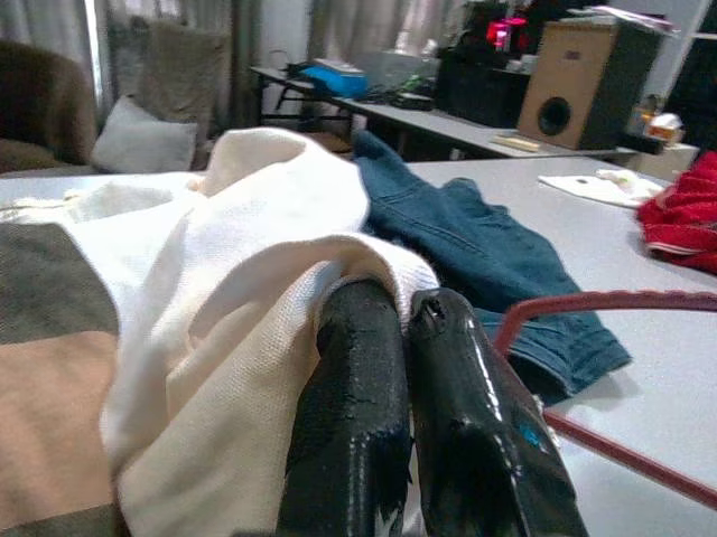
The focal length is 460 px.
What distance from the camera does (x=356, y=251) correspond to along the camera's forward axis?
9.6 cm

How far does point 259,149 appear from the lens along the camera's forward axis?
8.35 inches

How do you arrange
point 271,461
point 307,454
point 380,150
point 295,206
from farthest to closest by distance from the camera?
point 380,150, point 295,206, point 271,461, point 307,454

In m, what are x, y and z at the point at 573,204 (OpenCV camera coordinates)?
(0.368, -0.116, 0.806)

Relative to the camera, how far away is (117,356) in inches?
6.33

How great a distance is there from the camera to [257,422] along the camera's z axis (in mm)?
91

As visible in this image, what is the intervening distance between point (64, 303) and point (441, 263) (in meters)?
0.267

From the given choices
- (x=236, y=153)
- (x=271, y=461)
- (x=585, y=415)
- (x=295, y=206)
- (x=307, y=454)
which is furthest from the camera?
(x=585, y=415)

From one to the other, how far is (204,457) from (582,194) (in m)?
0.905

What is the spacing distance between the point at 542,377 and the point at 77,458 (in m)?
0.272

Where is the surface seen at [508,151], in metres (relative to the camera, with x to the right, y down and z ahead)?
(0.344, -0.285, 1.098)

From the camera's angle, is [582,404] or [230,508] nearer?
[230,508]

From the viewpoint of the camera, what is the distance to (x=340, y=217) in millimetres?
165

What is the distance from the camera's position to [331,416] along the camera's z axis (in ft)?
0.196

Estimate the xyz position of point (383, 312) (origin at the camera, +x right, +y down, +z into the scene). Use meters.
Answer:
(0.003, 0.007, 0.078)

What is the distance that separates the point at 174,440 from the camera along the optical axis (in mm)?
102

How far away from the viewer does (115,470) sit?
13.1 cm

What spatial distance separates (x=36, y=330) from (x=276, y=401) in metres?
0.129

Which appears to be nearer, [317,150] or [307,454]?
[307,454]

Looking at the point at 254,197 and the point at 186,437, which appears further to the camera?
the point at 254,197

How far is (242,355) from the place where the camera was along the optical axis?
0.096 m

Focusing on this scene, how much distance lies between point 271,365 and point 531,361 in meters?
0.231

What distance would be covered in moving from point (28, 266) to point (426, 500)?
7.86 inches
